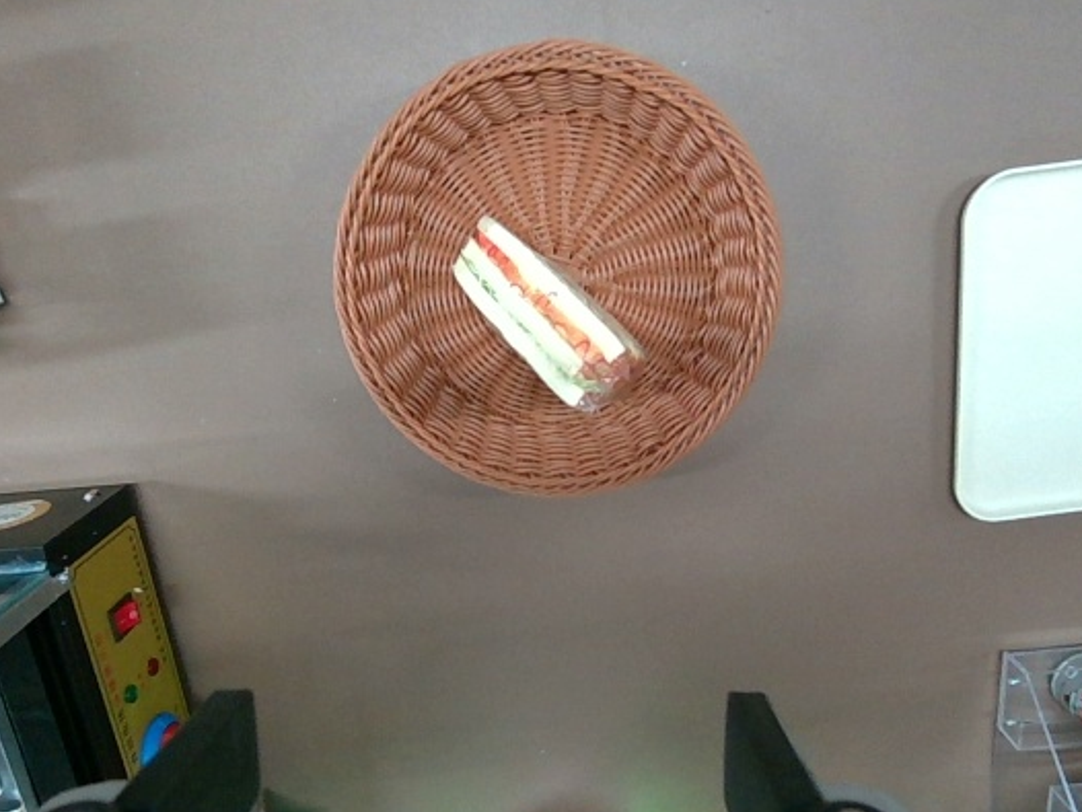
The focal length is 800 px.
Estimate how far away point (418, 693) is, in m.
0.69
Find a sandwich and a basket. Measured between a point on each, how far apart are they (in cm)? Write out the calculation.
Sandwich: at (546, 313), depth ≈ 48.5 cm
Basket: at (686, 149), depth ≈ 51.6 cm
Offset across the image ≈ 14.4 cm
Depth offset = 51.6 - 48.5 = 3.1 cm
Straight-line distance = √(offset across the image² + depth offset²) = √(14.4² + 3.1²) = 14.7 cm
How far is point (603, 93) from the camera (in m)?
0.50
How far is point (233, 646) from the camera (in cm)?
67.4
